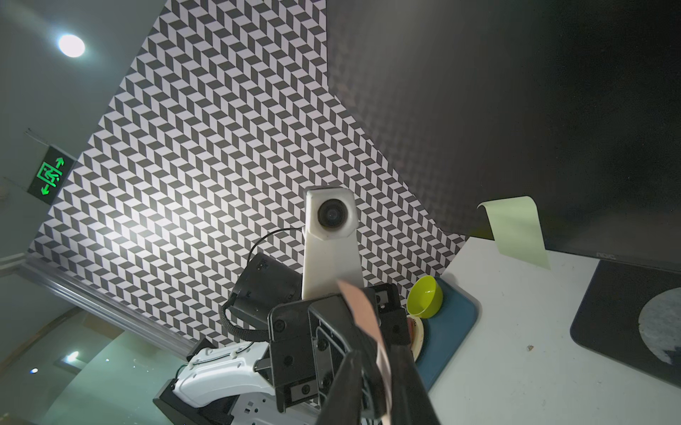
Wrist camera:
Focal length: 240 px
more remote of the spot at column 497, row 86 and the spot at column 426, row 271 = spot at column 426, row 271
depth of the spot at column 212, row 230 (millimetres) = 638
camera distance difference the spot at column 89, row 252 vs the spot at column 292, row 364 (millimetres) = 459
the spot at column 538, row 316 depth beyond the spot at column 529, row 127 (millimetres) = 224
